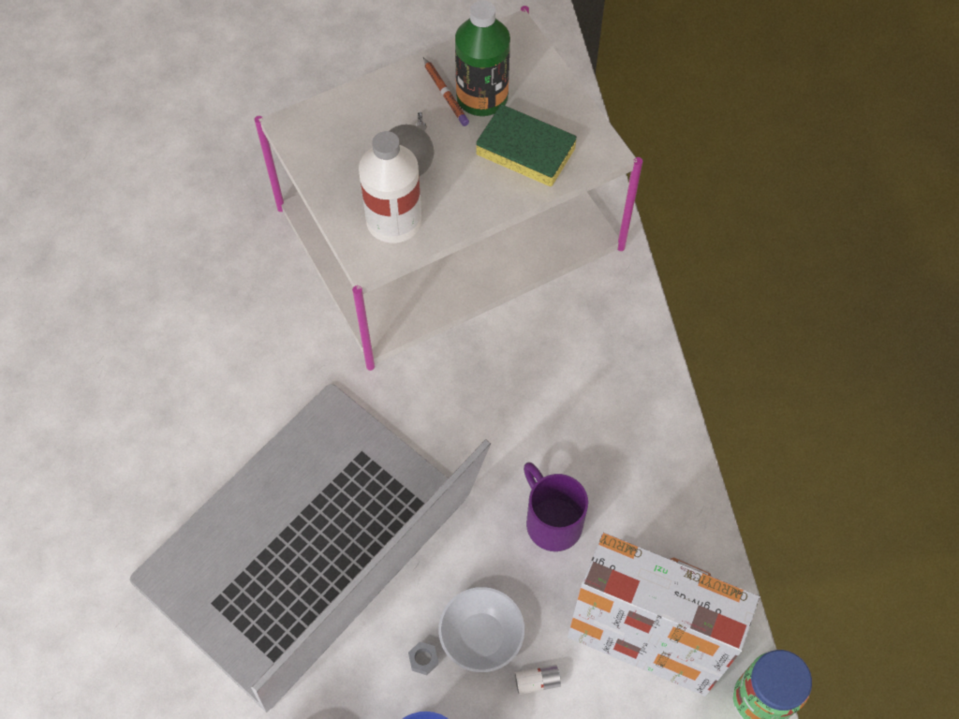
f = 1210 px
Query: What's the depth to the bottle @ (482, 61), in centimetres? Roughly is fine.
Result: 146 cm
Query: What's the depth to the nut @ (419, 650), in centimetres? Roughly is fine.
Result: 142 cm
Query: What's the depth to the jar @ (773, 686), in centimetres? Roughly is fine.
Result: 131 cm
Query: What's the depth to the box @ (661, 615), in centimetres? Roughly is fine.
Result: 123 cm
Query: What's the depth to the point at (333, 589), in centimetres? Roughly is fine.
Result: 146 cm
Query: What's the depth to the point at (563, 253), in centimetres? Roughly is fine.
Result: 167 cm
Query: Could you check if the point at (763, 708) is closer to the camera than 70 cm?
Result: no
